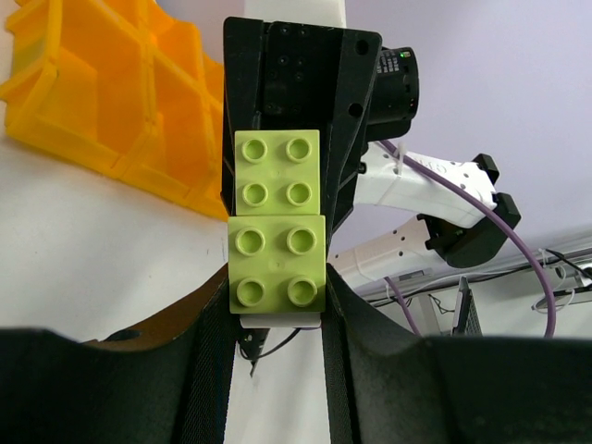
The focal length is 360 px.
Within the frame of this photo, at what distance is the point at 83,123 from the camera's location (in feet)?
1.410

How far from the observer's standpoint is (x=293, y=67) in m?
0.199

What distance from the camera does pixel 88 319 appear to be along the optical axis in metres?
0.363

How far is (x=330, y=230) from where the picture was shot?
17.9cm

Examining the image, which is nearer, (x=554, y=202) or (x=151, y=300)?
(x=151, y=300)

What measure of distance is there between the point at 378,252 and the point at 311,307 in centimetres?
41.3

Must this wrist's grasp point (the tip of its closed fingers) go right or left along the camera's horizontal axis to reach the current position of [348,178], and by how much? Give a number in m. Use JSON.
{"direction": "right", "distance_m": 0.035}

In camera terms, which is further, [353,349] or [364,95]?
[364,95]

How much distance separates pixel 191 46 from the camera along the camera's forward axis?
1.938 ft

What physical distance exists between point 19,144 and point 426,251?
0.481 meters

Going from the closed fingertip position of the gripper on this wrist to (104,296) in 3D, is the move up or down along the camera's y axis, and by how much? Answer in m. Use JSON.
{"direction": "down", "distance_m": 0.060}

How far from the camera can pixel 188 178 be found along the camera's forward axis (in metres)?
0.528

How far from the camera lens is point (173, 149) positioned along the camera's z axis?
0.548m

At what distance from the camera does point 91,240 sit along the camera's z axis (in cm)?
39.4

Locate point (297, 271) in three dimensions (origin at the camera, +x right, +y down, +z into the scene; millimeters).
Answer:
(1, 16, 123)

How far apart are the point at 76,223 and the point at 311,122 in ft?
1.005

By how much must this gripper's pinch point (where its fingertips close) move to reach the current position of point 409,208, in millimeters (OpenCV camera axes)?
(135, -35, 259)

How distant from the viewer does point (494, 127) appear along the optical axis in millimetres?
708

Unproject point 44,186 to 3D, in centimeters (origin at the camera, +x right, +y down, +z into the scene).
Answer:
(-25.4, -3.9, 36.3)

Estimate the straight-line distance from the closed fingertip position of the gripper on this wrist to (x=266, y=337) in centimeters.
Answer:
56.4

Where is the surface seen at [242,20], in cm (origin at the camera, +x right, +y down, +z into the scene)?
(-2.7, -10.5, 18.5)

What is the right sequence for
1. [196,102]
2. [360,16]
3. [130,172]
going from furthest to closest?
[360,16] → [196,102] → [130,172]

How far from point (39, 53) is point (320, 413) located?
0.806m

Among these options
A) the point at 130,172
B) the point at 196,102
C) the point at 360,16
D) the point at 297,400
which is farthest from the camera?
the point at 297,400

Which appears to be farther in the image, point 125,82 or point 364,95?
point 125,82

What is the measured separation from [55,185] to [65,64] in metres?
0.165

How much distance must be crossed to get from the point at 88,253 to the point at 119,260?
40 millimetres
